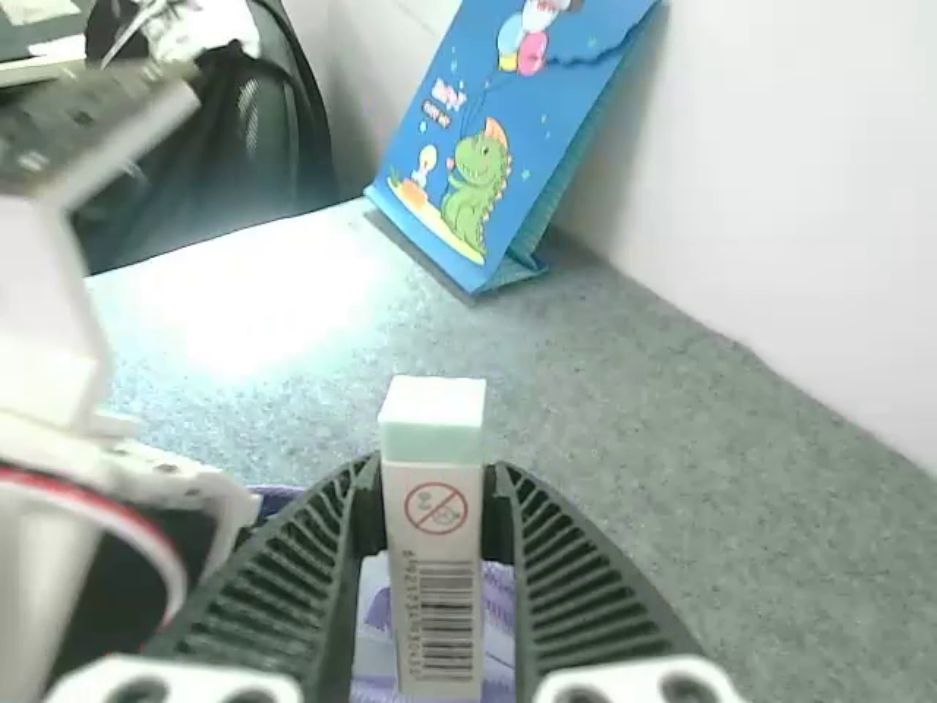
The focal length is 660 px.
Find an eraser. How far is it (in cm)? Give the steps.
Position in the image: (435, 563)
Edges: (386, 538), (480, 539)
Size in pixels = √((480 − 386)² + (539 − 538)²) = 94 px
Real size ≈ 1.7 cm
Depth = focal length × real size / size in pixels = 660 × 1.7 / 94 = 11.9 cm
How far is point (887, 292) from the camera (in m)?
0.417
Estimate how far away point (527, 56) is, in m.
0.513
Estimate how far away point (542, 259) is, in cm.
58.3
